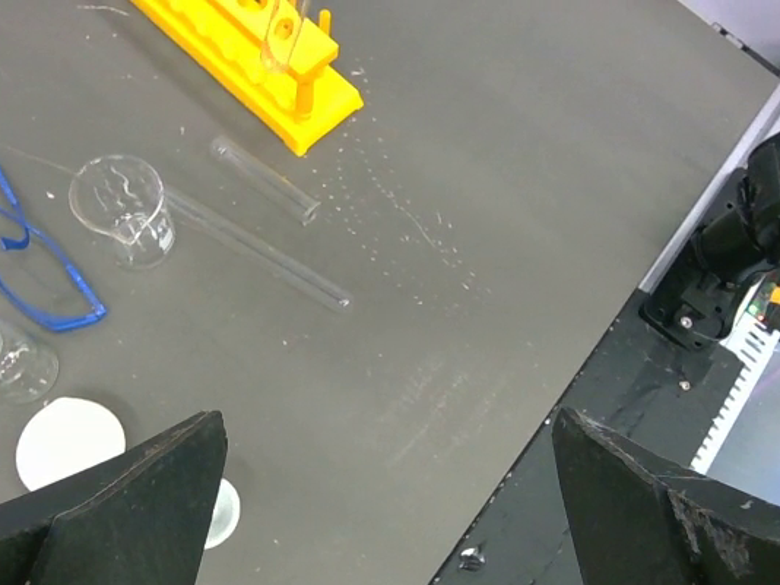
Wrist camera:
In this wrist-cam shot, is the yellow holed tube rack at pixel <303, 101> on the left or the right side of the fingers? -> left
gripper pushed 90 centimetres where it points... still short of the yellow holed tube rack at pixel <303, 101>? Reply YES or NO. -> NO
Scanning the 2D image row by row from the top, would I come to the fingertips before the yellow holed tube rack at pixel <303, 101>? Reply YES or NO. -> NO
